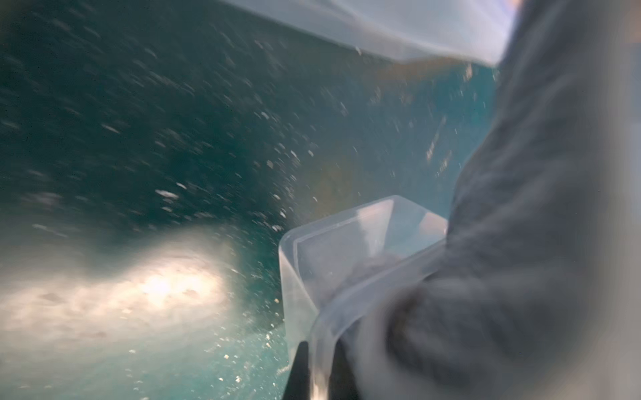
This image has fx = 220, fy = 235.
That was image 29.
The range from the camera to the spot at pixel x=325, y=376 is 78 mm.
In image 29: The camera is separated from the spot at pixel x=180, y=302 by 126 mm.
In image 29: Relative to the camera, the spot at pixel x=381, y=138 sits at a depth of 197 mm.
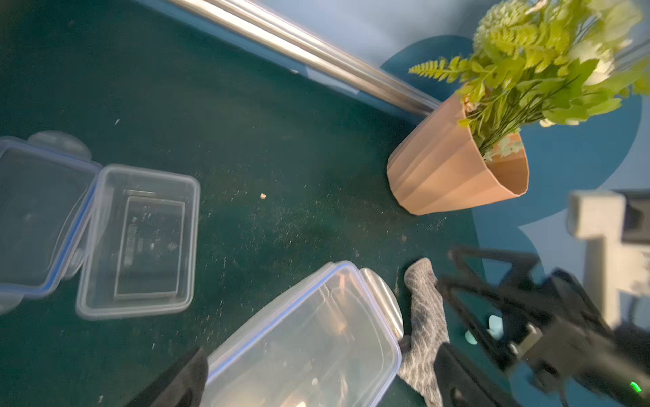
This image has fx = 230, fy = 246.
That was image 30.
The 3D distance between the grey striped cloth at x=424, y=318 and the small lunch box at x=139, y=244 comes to 418 mm.
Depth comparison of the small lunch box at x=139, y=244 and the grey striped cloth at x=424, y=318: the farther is the grey striped cloth.
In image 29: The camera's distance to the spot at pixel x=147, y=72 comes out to 92 mm.
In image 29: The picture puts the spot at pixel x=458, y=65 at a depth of 244 mm.
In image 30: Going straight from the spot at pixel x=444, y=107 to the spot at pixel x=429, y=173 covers 99 mm.
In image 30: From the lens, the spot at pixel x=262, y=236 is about 323 mm away.
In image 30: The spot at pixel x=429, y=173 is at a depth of 382 mm.
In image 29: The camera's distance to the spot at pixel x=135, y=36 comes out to 87 mm.
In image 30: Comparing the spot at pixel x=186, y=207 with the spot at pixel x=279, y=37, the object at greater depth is the spot at pixel x=279, y=37.
